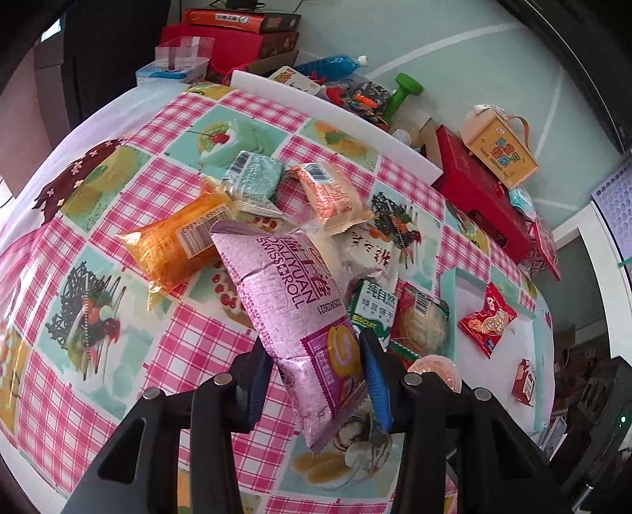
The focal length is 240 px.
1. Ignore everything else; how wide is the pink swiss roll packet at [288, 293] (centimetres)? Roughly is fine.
4 centimetres
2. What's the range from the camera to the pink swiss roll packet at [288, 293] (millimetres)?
87 millimetres
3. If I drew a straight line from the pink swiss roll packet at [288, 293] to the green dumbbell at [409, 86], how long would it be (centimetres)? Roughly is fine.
60 centimetres
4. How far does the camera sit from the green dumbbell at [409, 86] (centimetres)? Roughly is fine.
42 centimetres
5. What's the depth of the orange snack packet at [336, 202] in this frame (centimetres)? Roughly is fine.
21 centimetres
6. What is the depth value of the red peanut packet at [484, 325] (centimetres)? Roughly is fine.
25 centimetres
